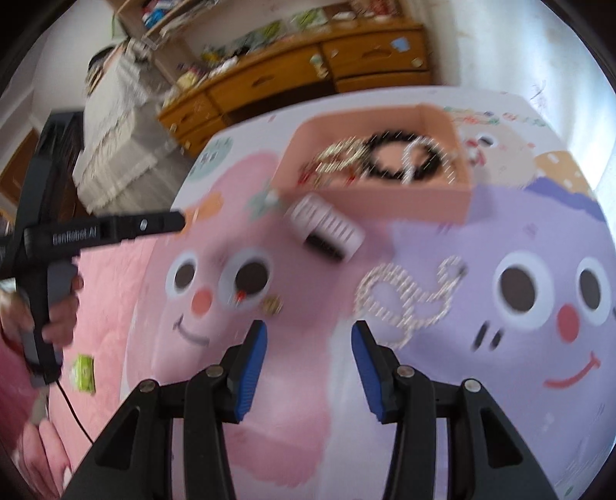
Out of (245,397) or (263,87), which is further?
(263,87)

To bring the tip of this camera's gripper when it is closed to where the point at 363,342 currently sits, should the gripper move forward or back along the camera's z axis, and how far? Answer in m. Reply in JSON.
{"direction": "back", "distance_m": 0.032}

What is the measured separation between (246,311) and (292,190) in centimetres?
12.0

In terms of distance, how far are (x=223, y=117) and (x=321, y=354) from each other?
1043 mm

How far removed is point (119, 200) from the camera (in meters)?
1.263

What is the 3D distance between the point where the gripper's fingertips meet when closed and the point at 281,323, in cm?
7.5

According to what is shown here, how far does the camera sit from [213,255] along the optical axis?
0.268 m

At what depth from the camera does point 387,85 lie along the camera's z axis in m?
0.601

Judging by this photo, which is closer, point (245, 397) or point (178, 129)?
point (245, 397)

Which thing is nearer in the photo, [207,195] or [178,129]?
[207,195]

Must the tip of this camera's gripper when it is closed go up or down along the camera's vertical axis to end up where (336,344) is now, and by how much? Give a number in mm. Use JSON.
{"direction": "down", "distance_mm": 25}

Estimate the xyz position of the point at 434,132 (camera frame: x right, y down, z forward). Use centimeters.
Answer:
(14.3, -15.0, 20.9)

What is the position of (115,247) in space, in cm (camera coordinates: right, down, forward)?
(-79.7, -7.3, 72.8)

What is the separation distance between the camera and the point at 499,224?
15.8 centimetres

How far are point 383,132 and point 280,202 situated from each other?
15.1cm

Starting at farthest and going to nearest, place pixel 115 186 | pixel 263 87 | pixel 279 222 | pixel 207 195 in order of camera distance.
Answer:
1. pixel 115 186
2. pixel 263 87
3. pixel 207 195
4. pixel 279 222

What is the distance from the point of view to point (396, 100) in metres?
0.283

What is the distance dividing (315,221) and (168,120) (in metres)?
1.155

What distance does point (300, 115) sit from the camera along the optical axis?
348mm

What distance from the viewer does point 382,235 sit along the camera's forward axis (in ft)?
0.651

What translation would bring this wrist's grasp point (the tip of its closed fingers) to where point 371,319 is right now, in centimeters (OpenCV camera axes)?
(4.6, 0.5, 4.3)

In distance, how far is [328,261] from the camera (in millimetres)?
208

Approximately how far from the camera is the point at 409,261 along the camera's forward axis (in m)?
0.180

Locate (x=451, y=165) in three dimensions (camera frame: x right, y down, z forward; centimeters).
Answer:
(14.0, -9.8, 18.6)

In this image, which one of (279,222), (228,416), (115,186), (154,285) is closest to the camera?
(228,416)

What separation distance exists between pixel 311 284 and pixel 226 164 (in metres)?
0.280

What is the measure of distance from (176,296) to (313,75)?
0.804m
